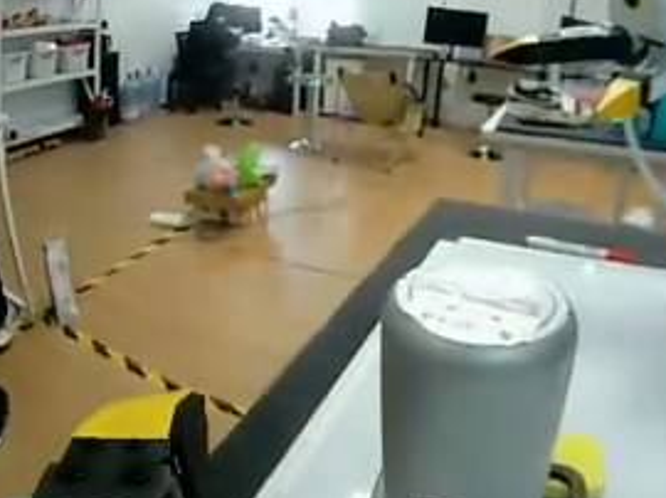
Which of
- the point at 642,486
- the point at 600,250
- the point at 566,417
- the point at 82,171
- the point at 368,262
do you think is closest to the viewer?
the point at 642,486

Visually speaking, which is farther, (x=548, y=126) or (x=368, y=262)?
(x=368, y=262)

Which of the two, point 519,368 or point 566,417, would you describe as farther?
point 566,417

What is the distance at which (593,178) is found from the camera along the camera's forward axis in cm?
337.3

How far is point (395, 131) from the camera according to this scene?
14.006 feet

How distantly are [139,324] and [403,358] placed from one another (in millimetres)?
1930

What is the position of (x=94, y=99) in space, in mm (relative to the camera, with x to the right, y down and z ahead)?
(-2306, -1221, 4376)

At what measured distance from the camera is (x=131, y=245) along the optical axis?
247.1 cm

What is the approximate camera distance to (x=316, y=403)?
0.380 m

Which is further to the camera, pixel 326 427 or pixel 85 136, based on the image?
pixel 85 136

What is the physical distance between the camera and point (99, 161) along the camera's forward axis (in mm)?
3712

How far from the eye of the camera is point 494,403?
0.109 metres

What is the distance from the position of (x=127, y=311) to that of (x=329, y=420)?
5.863 ft

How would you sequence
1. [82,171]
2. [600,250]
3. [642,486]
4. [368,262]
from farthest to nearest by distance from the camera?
[82,171]
[368,262]
[600,250]
[642,486]

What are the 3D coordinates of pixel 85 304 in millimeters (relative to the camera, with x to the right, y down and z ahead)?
(-1033, 247, 1960)

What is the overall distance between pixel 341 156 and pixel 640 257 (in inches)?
137.97

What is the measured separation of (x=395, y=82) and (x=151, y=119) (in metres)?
2.772

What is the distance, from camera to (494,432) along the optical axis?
0.112m

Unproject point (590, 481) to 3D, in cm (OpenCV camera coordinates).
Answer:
(13.5, 14.0, 25.4)

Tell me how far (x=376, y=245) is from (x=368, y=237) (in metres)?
0.084

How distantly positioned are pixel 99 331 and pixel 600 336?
179.3cm

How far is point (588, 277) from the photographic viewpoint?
0.537 meters

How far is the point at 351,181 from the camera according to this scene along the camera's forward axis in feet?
11.275
